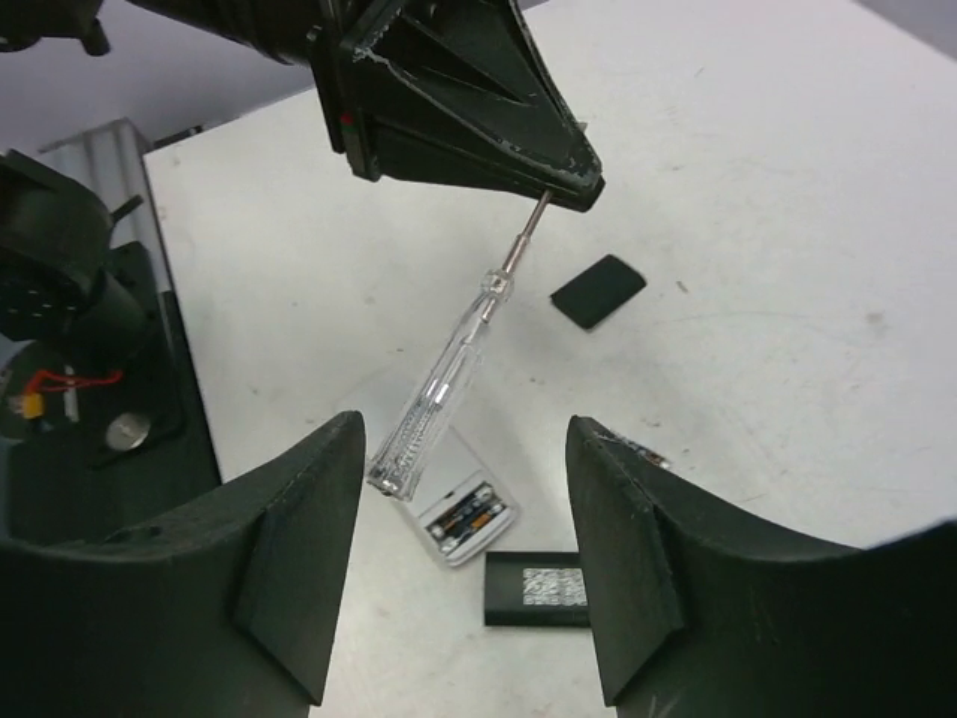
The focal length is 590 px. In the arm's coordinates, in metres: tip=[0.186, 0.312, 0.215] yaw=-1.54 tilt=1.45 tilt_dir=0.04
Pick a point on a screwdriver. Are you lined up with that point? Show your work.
Screwdriver: at (397, 467)
Going straight down, the gripper lands at: (506, 595)
Offset right in the picture ≈ -0.016 m
Offset up in the picture ≈ -0.011 m, ignoring height (the point only appears above the landing spot because of the viewpoint)
Picture right, in the arm's axes = (cos(yaw), sin(yaw)) = (cos(-1.54), sin(-1.54)) = (0.031, -1.000)
Picture up, in the arm's axes = (-sin(yaw), cos(yaw)) = (1.000, 0.031)
Move = offset right * picture right + offset up * picture up = -0.016 * (0.031, -1.000) + (-0.011) * (1.000, 0.031) = (-0.011, 0.016) m
New position = tip + move = (0.186, 0.312) + (-0.011, 0.016) = (0.175, 0.328) m
Length of the move = sqrt((-0.011)^2 + 0.016^2) = 0.019 m
Lined up (within 0.02 m)? 0.019 < 0.02, so yes
